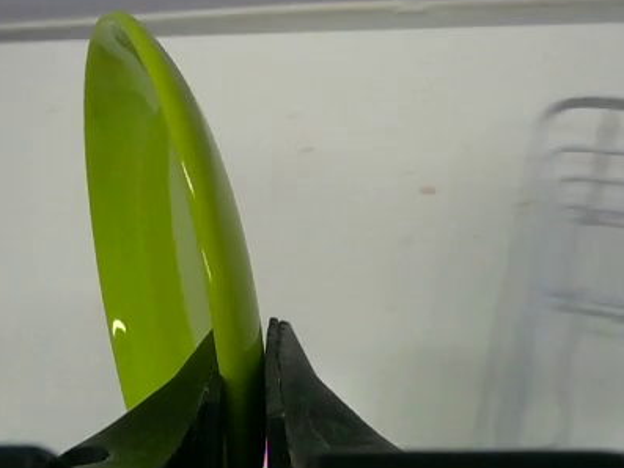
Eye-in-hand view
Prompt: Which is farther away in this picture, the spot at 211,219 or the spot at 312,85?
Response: In terms of distance to the camera, between the spot at 211,219 and the spot at 312,85 the larger belongs to the spot at 312,85.

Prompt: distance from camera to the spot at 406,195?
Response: The range from the camera to the spot at 406,195 is 18.2 inches.

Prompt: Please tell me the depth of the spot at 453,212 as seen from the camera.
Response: The camera depth at the spot at 453,212 is 17.6 inches.

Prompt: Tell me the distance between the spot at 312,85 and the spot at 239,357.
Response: A straight line from the spot at 312,85 to the spot at 239,357 would be 17.7 inches long.

